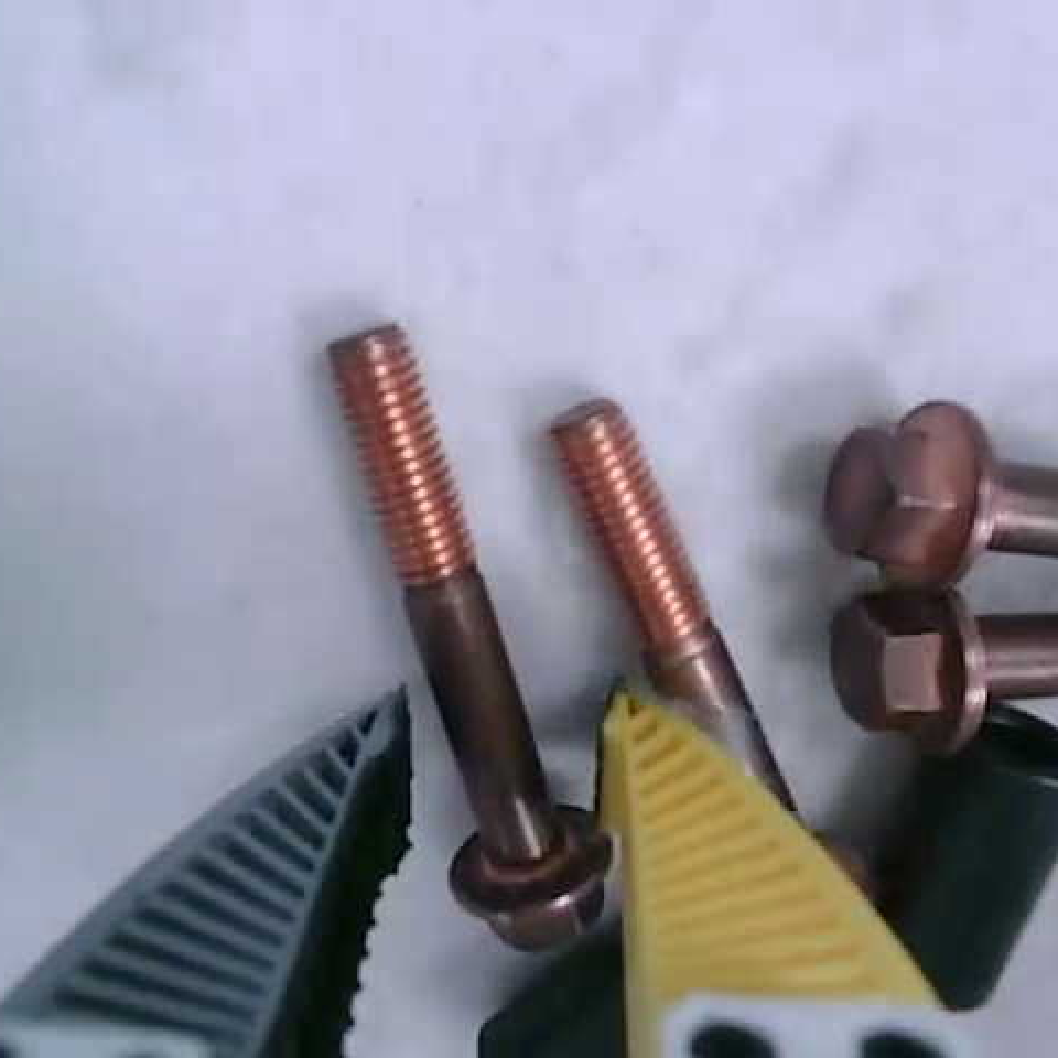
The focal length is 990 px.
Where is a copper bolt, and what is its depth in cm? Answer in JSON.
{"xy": [444, 598], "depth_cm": 12.3}
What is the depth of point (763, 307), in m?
0.119
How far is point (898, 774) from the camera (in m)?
0.141
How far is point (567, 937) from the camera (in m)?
0.130
